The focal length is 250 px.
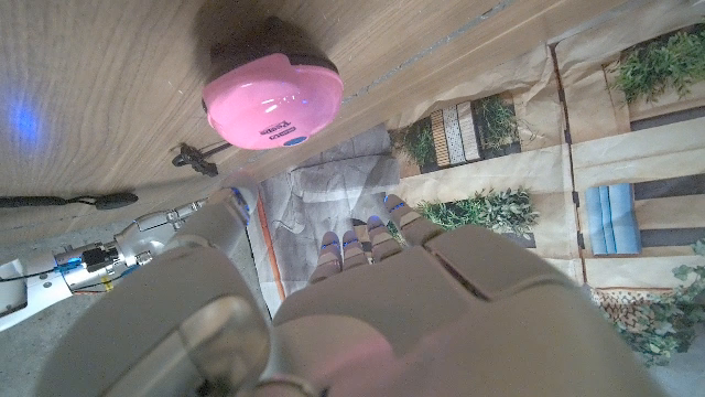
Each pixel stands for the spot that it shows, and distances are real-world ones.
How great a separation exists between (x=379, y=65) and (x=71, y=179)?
0.475 meters

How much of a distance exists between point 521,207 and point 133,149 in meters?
0.690

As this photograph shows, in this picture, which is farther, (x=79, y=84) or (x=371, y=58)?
(x=371, y=58)

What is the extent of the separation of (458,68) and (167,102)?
0.452m

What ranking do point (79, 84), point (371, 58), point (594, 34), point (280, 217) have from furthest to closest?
point (280, 217)
point (594, 34)
point (371, 58)
point (79, 84)

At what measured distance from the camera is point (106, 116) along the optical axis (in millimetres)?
243

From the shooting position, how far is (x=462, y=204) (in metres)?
0.585

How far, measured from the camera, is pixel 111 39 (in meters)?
0.163

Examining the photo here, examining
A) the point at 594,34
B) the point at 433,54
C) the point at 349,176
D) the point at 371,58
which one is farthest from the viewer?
the point at 349,176

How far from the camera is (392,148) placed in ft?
2.144

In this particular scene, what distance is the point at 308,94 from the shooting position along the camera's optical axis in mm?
185

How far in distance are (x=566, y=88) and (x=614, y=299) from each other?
37.1 cm

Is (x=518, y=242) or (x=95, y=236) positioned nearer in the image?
(x=518, y=242)

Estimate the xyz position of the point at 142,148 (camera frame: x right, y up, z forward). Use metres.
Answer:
(-0.283, 0.071, 0.342)

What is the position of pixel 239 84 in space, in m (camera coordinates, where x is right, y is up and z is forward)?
(-0.070, 0.072, 0.161)

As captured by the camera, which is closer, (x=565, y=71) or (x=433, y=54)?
(x=433, y=54)

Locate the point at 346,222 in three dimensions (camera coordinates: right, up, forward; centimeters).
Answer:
(-0.2, -5.5, 82.3)

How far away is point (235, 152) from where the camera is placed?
49.1 cm

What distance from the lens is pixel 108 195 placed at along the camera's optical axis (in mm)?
503

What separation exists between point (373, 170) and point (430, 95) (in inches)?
9.30

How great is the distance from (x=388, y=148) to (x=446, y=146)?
0.491ft

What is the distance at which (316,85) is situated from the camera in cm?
18.8

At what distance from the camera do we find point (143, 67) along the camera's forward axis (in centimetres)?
19.6
